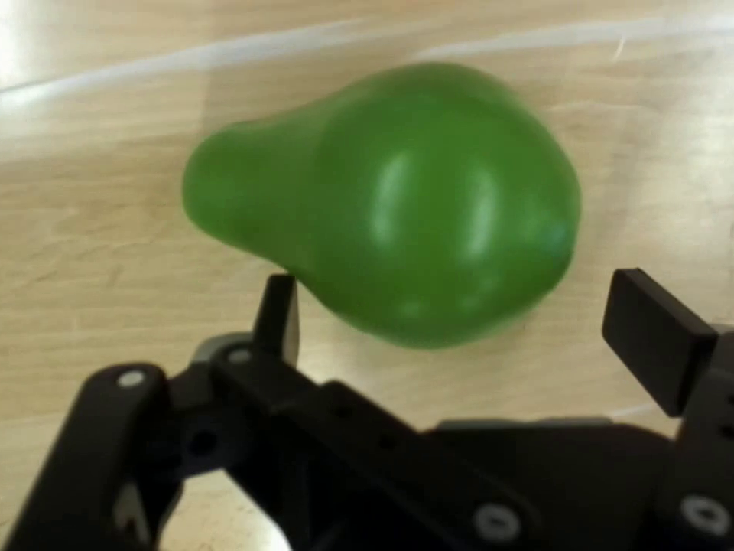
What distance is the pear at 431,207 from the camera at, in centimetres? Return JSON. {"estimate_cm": 11.9}
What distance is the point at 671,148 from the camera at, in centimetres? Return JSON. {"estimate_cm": 16.8}
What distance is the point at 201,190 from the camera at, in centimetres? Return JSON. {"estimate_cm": 15.7}
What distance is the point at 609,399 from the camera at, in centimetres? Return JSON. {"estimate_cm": 19.7}
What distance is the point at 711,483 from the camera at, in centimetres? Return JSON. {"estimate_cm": 7.3}
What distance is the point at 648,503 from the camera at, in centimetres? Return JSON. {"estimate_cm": 7.7}
